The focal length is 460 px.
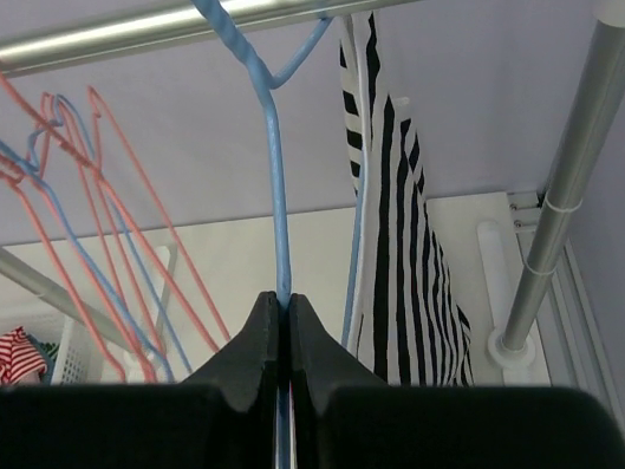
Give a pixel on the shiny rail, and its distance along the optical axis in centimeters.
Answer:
(262,6), 19.4 centimeters

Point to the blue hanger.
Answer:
(278,177)

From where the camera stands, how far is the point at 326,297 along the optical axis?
0.693 meters

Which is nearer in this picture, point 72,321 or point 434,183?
point 72,321

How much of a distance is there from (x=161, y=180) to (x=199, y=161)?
82mm

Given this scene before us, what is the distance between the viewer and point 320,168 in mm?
684

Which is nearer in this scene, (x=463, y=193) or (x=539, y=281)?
(x=539, y=281)

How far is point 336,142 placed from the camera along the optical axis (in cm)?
63.5

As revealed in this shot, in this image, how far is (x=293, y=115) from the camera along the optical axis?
0.590m

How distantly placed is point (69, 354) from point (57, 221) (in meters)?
0.284

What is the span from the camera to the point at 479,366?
597 mm

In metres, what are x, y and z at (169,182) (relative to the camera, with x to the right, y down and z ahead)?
(-0.224, -0.081, 0.715)

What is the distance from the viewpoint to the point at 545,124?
0.605m

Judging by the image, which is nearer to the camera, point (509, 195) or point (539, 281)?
point (539, 281)

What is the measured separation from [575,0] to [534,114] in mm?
152

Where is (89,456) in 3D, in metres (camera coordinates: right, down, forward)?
(-0.015, 0.015, 0.030)

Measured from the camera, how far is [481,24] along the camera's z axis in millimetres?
482

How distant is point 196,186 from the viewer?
72.4 centimetres

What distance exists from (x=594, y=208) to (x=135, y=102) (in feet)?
1.965
